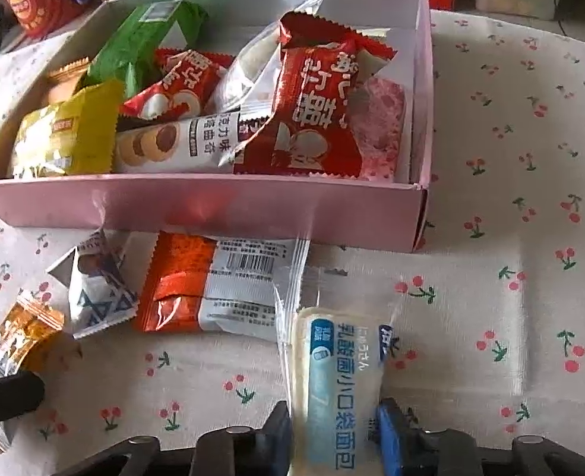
the spot at (290, 95) camera distance = 0.164 metres
distance the spot at (221, 337) to the pink box located at (195, 206) = 0.059 metres
closest to lens, the pink box located at (195, 206) or the spot at (27, 27) = the pink box located at (195, 206)
the spot at (221, 337) z distance from camera = 0.187 metres
distance camera to the spot at (329, 100) = 0.163 metres
closer one (the spot at (191, 397), the spot at (49, 175)) = the spot at (191, 397)
